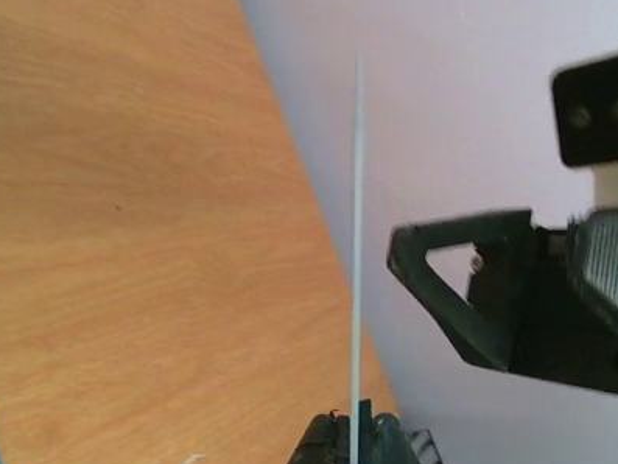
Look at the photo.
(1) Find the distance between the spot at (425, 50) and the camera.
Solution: 0.764 m
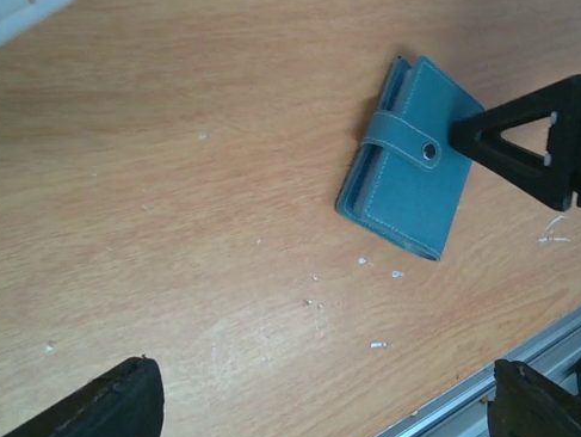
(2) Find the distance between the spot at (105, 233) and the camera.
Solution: 0.211 m
